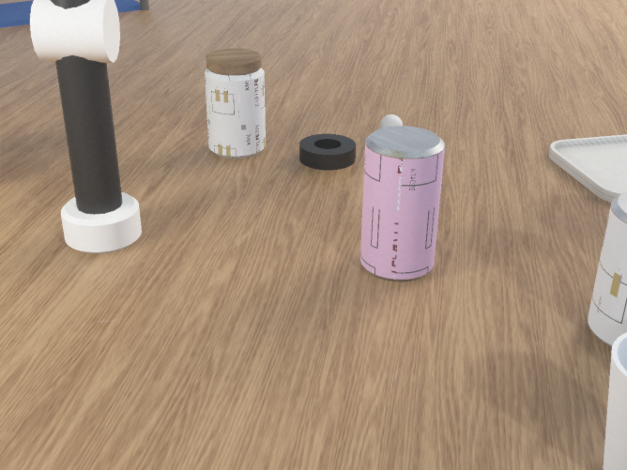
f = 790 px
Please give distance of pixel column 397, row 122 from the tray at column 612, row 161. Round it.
26 cm
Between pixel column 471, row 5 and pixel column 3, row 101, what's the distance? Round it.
101 cm
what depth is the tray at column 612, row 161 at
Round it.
92 cm
